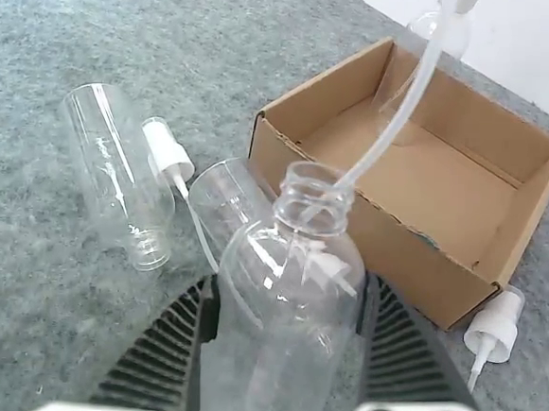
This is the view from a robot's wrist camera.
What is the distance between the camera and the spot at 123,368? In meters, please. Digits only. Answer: 0.088
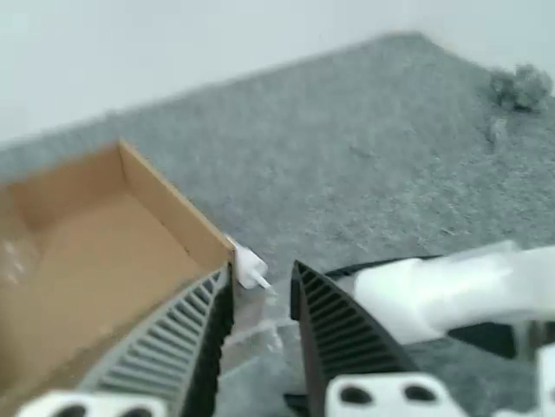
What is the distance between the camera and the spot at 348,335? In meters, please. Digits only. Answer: 0.094
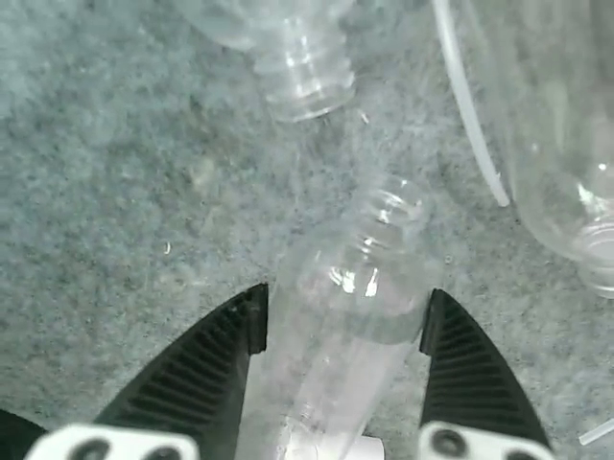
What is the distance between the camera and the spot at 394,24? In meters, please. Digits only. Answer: 0.113
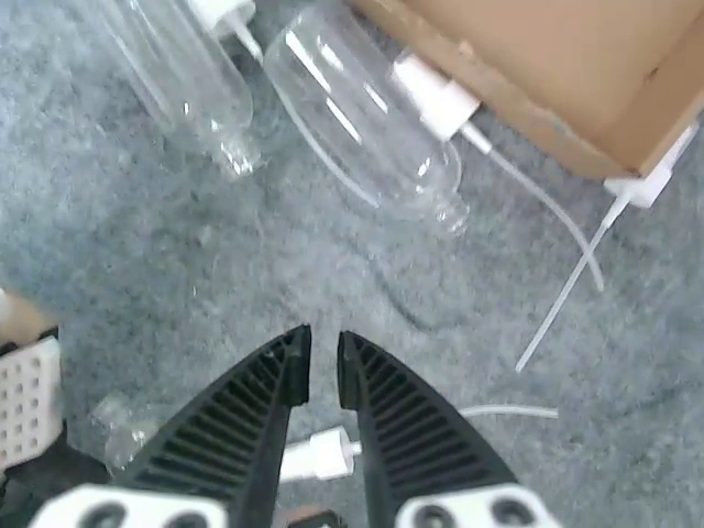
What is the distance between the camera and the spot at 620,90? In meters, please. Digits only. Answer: 0.243
